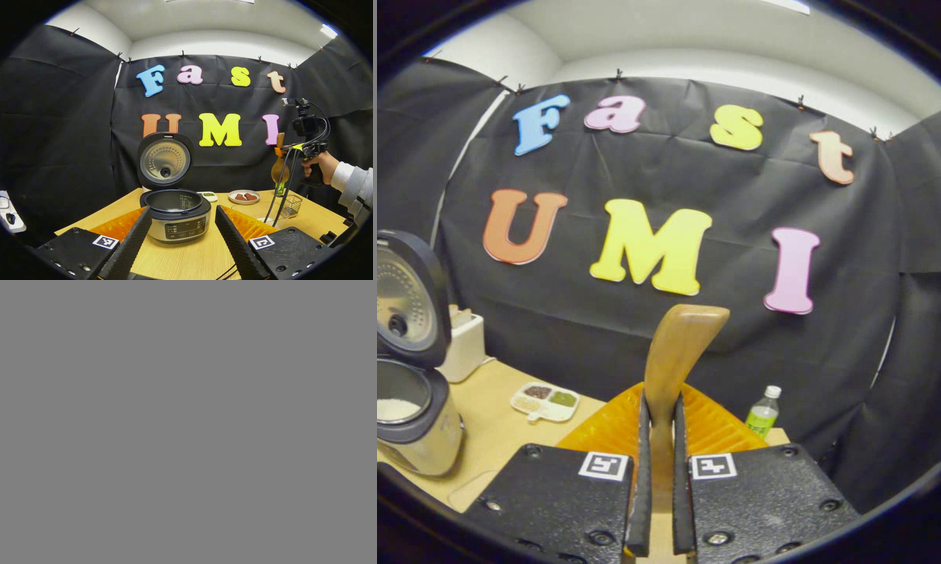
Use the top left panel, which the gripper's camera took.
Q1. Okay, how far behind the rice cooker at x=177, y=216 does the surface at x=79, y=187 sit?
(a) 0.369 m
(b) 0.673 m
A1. (a)

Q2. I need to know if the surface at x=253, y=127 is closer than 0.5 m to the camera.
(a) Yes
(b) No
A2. (b)

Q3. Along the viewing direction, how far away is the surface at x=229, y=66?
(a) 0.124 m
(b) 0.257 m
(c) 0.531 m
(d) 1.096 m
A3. (d)

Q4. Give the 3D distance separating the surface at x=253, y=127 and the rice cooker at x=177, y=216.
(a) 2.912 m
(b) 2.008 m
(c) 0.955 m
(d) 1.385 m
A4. (c)

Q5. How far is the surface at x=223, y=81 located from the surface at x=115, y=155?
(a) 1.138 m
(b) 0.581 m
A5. (a)

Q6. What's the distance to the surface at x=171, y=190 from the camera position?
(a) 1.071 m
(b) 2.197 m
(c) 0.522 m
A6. (c)

